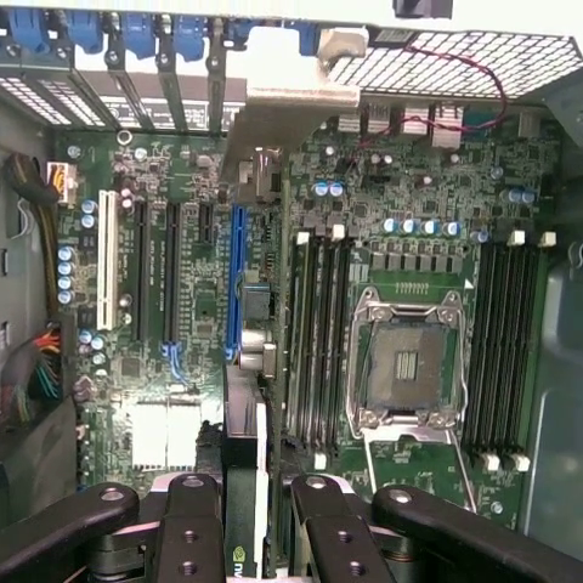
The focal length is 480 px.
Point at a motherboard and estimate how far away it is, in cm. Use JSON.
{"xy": [389, 252], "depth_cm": 31.0}
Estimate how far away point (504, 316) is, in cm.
31.5
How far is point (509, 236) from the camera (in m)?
0.30
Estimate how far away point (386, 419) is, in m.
0.32
